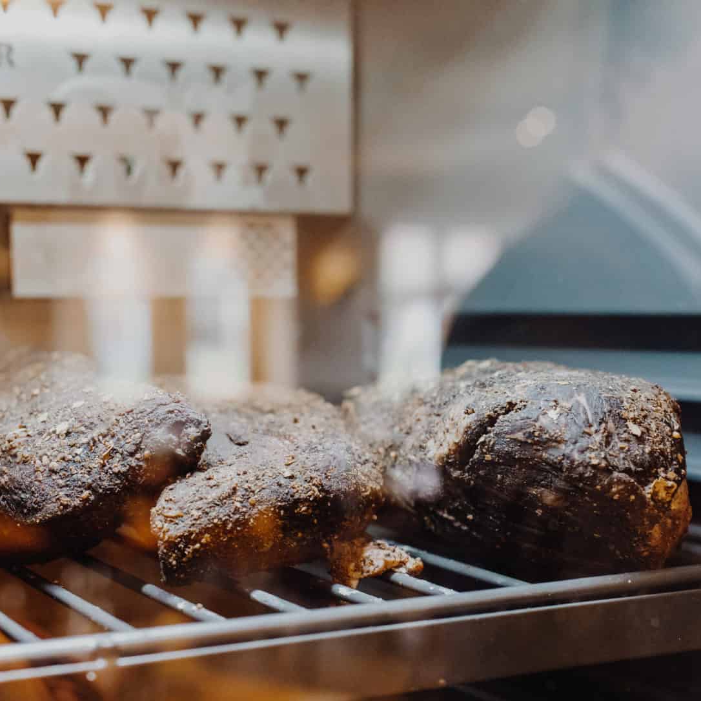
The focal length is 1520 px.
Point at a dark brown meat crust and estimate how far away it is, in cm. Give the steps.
Pixel: (536, 463)
Edges: (346, 412), (687, 496)
Span in pixels = sqrt((687 - 346)**2 + (496 - 412)**2) = 351 px
True span ~ 17.3 cm
Distance from the camera = focal length * true span / span in pixels = 1520 * 17.3 / 351 = 74.9 cm
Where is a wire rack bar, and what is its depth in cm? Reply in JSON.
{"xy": [251, 633], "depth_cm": 62.8}
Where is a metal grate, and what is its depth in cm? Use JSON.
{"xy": [310, 625], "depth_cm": 63.9}
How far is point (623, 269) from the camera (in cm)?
93.2
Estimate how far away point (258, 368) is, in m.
0.941
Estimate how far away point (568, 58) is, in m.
0.949
